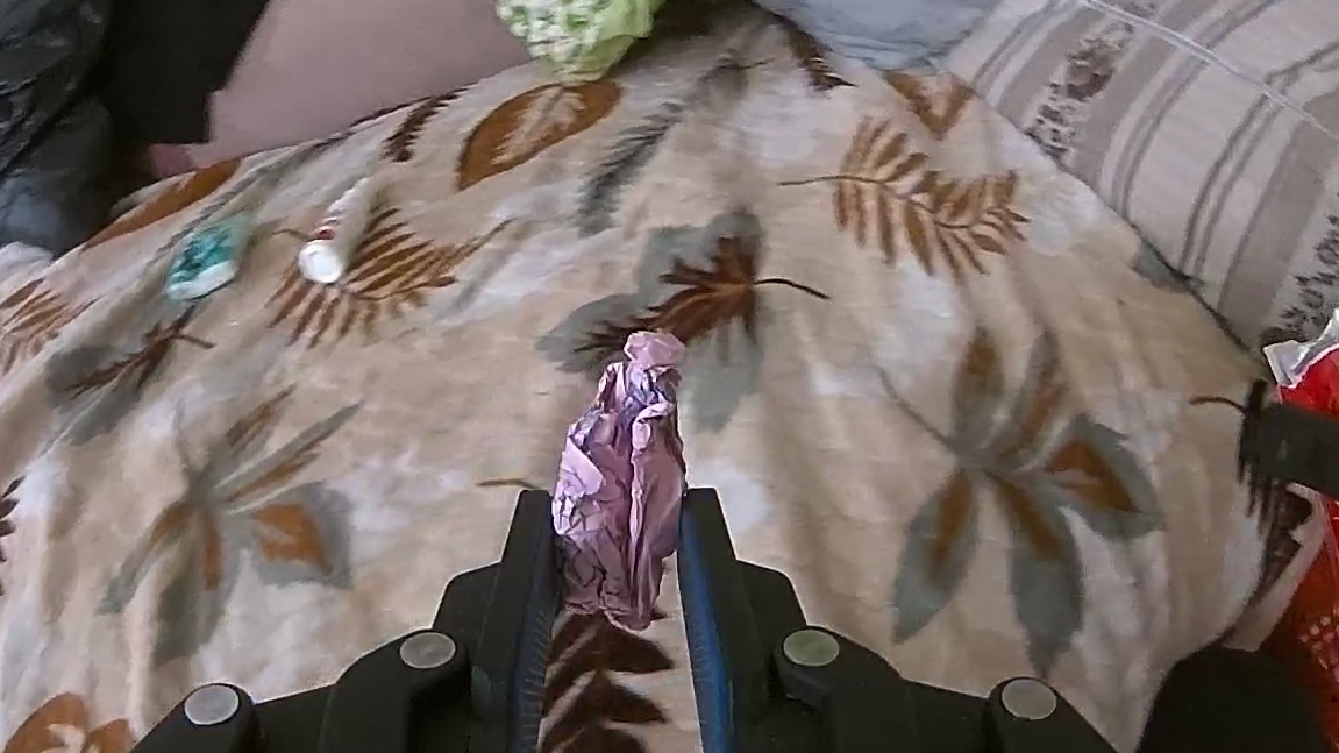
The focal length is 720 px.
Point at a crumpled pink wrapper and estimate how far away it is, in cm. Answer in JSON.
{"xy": [627, 471], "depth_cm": 10.7}
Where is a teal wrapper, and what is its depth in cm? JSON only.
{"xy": [208, 256], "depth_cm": 43.3}
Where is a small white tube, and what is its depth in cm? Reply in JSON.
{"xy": [336, 244], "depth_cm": 42.0}
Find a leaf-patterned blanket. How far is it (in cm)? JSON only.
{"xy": [389, 437], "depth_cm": 33.2}
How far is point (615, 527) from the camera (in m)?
0.11
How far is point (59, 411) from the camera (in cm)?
36.1
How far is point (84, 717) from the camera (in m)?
0.22
